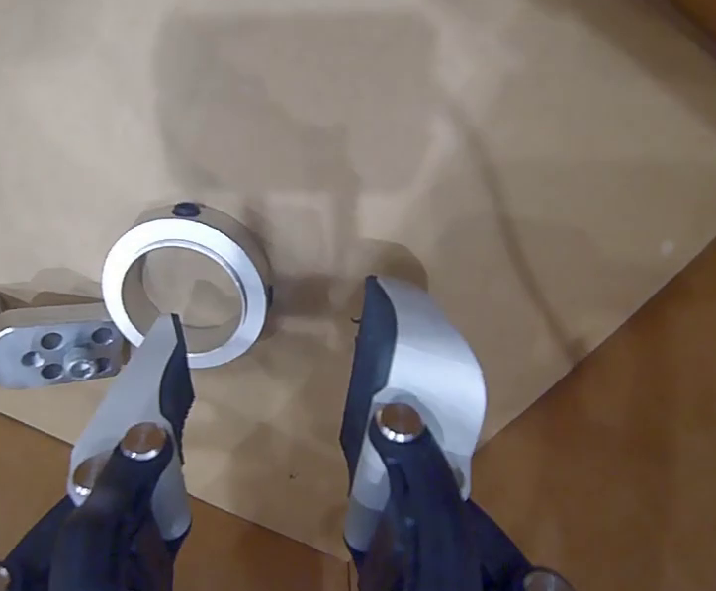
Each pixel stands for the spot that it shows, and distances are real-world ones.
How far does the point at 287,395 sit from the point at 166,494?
91mm

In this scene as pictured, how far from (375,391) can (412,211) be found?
0.212ft

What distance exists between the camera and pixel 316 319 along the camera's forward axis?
15.5 centimetres

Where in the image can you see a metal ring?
(121,281)

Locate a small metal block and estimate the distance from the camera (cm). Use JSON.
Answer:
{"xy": [47, 348], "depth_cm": 13.3}

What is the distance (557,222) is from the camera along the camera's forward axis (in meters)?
0.144

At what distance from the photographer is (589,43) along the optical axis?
0.124 meters

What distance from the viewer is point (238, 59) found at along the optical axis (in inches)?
4.72

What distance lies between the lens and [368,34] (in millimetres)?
120

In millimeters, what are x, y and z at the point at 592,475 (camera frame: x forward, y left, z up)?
(137, -65, -51)

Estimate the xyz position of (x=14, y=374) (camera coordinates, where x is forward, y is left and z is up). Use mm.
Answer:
(131, 108, -25)

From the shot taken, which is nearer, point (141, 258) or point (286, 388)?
point (141, 258)

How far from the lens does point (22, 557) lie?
2.55 inches

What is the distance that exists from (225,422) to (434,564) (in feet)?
0.412

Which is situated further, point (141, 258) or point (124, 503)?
point (141, 258)

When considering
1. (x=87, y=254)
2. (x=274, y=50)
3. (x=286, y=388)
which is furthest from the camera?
(x=286, y=388)

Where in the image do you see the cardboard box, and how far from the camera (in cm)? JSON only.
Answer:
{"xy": [670, 510], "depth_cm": 11.4}

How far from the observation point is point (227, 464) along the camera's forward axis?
0.608ft

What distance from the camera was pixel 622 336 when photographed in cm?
15.7
